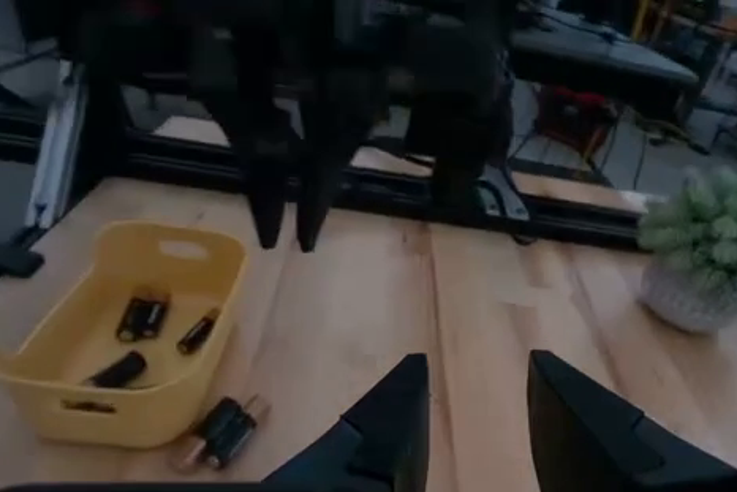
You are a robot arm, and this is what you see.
With respect to the Duracell battery at pixel (187, 342), does a leftward slide of the gripper in the camera image move it toward it or away from it?
toward it
Is the pixel column number of the Duracell battery at pixel (187, 342) higher than that of the image's centre column?
no
